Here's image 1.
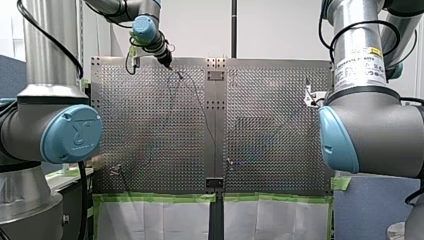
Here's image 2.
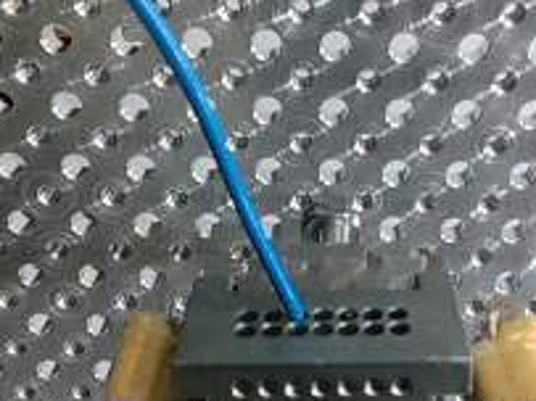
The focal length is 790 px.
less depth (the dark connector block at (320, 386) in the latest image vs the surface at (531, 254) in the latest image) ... dark connector block at (320, 386) in the latest image
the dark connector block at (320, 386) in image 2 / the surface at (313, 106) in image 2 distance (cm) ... 13.5
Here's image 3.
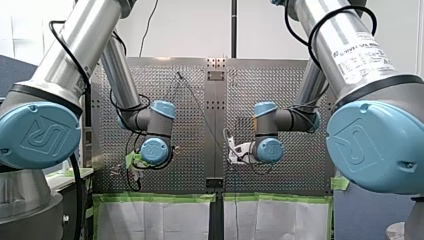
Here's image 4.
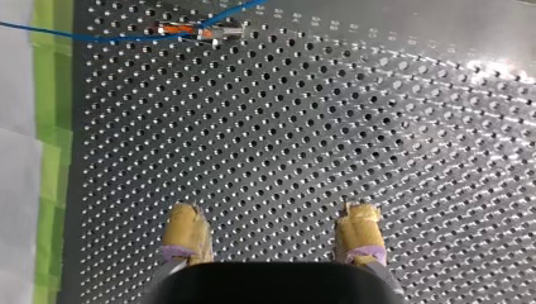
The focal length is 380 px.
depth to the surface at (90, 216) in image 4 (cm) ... 52.4
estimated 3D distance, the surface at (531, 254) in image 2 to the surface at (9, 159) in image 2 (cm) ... 17.0
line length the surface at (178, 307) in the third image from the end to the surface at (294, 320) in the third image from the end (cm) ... 15.6
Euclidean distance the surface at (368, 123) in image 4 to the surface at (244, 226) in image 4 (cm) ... 20.1
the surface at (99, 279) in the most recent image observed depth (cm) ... 55.7
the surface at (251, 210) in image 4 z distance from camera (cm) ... 48.0
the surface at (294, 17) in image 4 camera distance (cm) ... 39.9
